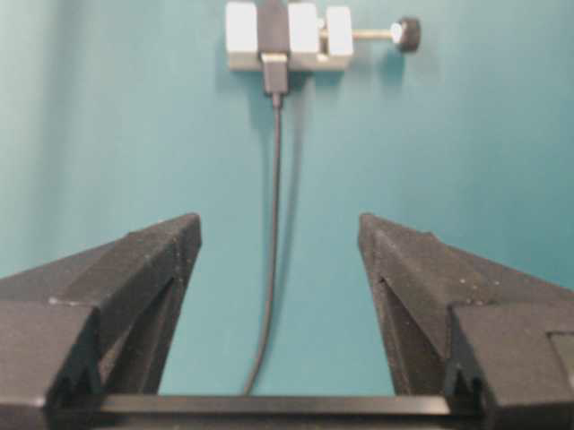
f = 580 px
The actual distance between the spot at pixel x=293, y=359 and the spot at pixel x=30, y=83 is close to 19.4cm.
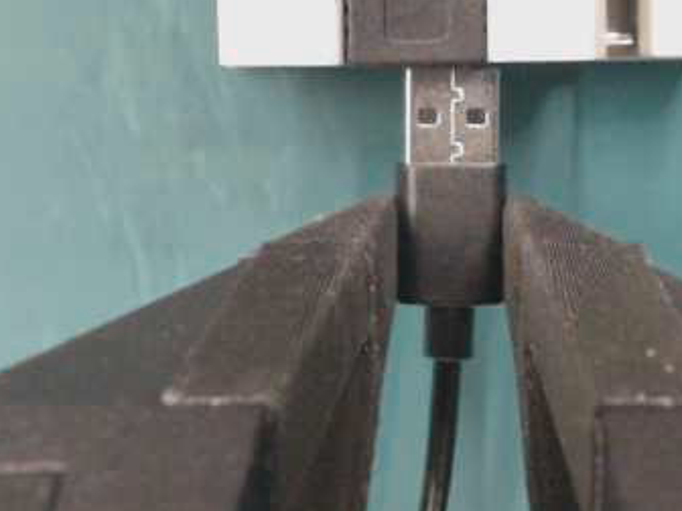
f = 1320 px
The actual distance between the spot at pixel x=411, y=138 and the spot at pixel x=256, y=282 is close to 5.7cm.
